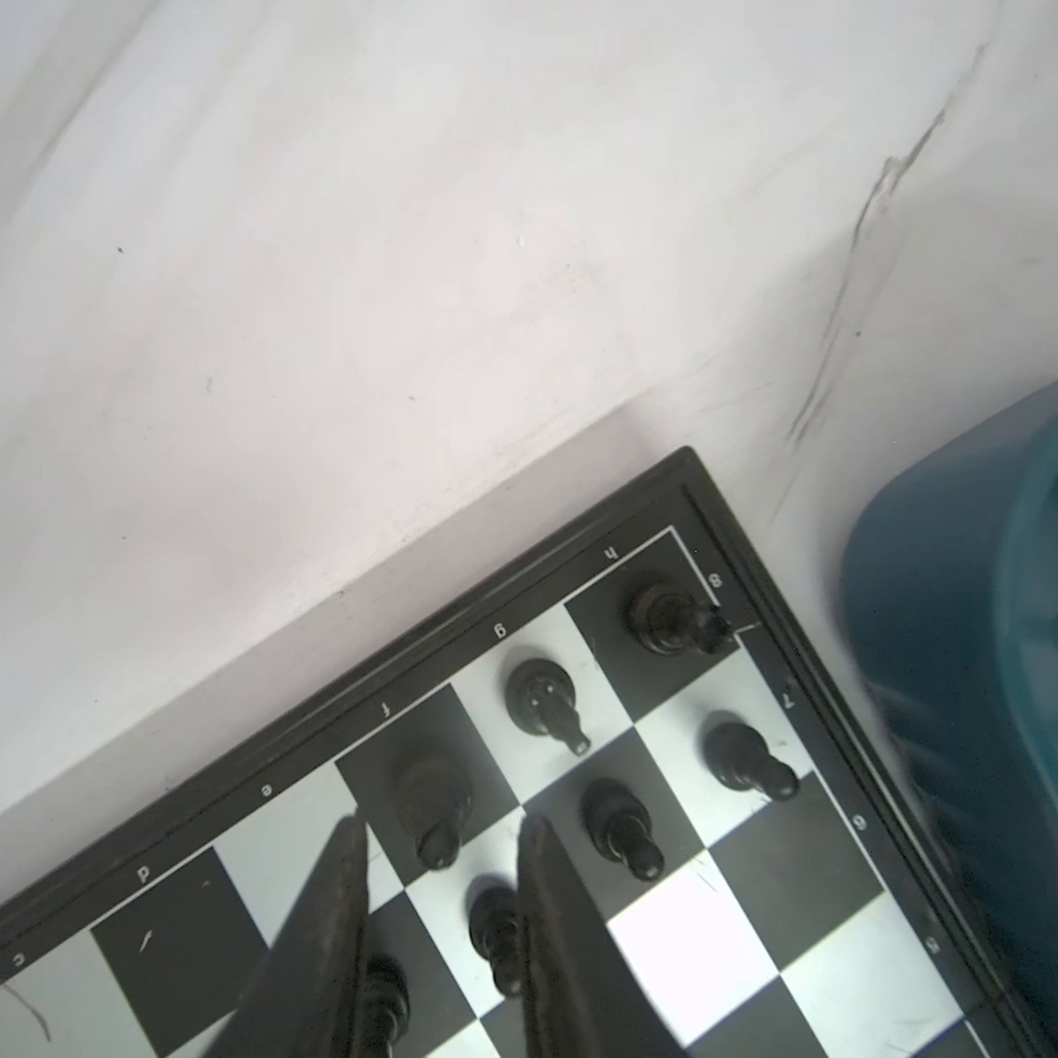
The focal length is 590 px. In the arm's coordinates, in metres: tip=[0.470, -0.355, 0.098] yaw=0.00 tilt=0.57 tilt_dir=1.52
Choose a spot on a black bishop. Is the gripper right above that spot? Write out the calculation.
Black bishop: pixel (432, 805)
Spot straight below the gripper: (430, 750)
Offset right in the image ≈ 0.000 m
Offset up in the image ≈ -0.010 m
Image right, in the arm's axes = (cos(yaw), sin(yaw)) = (cos(0.00), sin(0.00)) = (1.000, 0.000)
Image up, in the arm's axes = (-sin(yaw), cos(yaw)) = (0.000, 1.000)
Move = offset right · image right + offset up · image up = 0.000 · (1.000, 0.000) + (-0.010) · (0.000, 1.000) = (0.000, -0.010) m
Goal = tip + move = (0.470, -0.355) + (0.000, -0.010) = (0.470, -0.365) m
Length of the move = √(0.000² + (-0.010)²) = 0.010 m
Lined up (within 0.02 m)? 0.010 < 0.02, so yes
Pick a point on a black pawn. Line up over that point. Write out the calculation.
Black pawn: pixel (495, 931)
Spot straight below the gripper: (430, 750)
Offset right in the image ≈ 0.015 m
Offset up in the image ≈ -0.038 m
Image right, in the arm's axes = (cos(yaw), sin(yaw)) = (cos(0.00), sin(0.00)) = (1.000, 0.000)
Image up, in the arm's axes = (-sin(yaw), cos(yaw)) = (0.000, 1.000)
Move = offset right · image right + offset up · image up = 0.015 · (1.000, 0.000) + (-0.038) · (0.000, 1.000) = (0.015, -0.038) m
Goal = tip + move = (0.470, -0.355) + (0.015, -0.038) = (0.485, -0.393) m
Length of the move = √(0.015² + (-0.038)²) = 0.041 m
Lined up before the move (within 0.02 m)? 0.041 ≥ 0.02, so no
